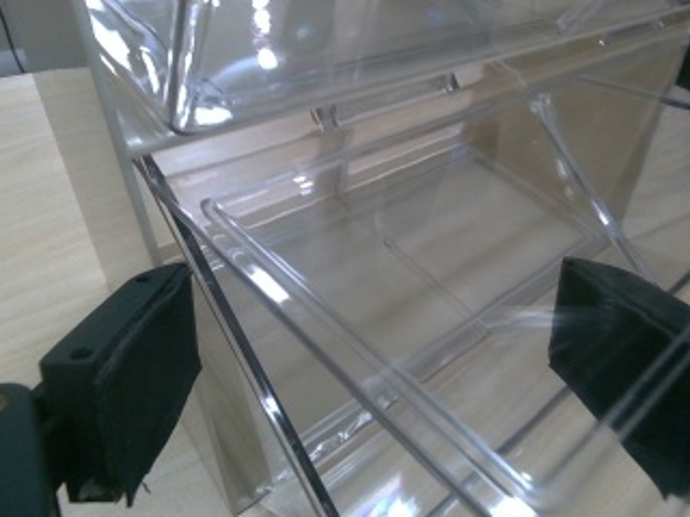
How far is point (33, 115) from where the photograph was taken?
1.008 ft

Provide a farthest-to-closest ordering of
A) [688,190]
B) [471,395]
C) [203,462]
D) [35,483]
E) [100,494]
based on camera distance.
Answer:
1. [688,190]
2. [471,395]
3. [203,462]
4. [100,494]
5. [35,483]

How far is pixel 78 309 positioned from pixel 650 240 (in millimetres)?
331

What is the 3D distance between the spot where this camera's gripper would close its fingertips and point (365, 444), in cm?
9.5

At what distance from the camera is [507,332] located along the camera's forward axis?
0.23 m

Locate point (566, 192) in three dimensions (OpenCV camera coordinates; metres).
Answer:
(0.146, -0.044, 0.316)

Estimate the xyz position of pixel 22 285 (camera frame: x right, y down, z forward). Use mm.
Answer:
(-151, 13, 212)

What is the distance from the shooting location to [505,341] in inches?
9.10

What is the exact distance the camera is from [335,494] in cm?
16.8

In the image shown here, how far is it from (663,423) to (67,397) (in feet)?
0.28

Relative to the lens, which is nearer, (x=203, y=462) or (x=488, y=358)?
(x=203, y=462)

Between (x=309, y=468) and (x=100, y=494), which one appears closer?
(x=100, y=494)

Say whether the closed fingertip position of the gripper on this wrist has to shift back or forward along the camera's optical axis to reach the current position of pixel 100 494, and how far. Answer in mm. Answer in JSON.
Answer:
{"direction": "back", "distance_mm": 47}

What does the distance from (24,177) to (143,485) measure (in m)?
0.20

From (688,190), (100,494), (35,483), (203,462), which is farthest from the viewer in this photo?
(688,190)

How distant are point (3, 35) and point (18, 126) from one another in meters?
1.30

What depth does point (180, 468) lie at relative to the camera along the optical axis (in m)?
0.17

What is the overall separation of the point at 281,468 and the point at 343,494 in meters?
0.03

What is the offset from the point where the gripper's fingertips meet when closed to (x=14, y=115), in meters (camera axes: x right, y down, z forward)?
(-0.228, -0.104, 0.191)

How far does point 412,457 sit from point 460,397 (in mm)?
38

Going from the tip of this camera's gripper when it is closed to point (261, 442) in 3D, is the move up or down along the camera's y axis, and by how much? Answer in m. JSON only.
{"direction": "down", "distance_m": 0.062}

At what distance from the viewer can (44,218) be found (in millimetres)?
242

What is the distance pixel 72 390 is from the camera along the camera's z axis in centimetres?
6.1

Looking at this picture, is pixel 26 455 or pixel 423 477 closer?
pixel 26 455

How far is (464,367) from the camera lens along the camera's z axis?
21.8 centimetres

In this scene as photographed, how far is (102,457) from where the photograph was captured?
2.52 inches

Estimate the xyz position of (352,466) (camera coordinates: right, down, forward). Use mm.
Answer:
(3, 79, 176)
